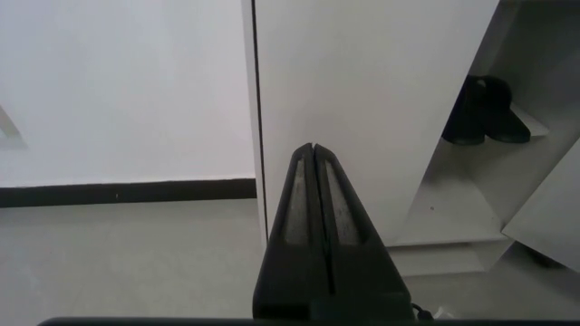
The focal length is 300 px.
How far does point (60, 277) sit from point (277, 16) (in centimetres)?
83.3

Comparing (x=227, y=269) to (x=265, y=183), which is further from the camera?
(x=227, y=269)

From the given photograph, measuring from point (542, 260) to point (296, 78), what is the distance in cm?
89.7

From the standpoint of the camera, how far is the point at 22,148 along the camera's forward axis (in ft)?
2.529

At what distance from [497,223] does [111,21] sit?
3.129 feet

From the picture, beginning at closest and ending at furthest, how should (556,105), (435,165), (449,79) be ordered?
1. (449,79)
2. (556,105)
3. (435,165)

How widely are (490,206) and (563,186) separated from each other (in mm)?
202

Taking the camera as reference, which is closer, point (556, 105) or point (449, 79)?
point (449, 79)

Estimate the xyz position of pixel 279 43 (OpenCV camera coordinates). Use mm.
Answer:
(-10, -134, 321)

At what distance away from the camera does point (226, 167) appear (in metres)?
0.859

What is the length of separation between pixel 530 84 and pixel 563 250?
0.343 meters

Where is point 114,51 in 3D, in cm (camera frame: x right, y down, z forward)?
(-37.4, -24.9, 63.0)

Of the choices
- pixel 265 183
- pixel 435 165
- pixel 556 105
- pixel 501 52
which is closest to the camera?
pixel 265 183

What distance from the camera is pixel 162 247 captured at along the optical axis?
0.800 meters

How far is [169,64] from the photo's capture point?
2.148 feet

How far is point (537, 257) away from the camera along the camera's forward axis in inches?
31.84

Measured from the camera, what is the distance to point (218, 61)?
0.657m

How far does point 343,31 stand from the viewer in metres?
0.322

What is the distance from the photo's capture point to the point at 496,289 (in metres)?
0.741

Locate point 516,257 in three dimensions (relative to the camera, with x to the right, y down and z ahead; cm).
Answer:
(62.2, 24.9, 80.4)

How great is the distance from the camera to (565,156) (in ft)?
1.707

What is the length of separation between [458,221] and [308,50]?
1.923 ft

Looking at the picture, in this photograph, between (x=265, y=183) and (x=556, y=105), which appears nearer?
(x=265, y=183)
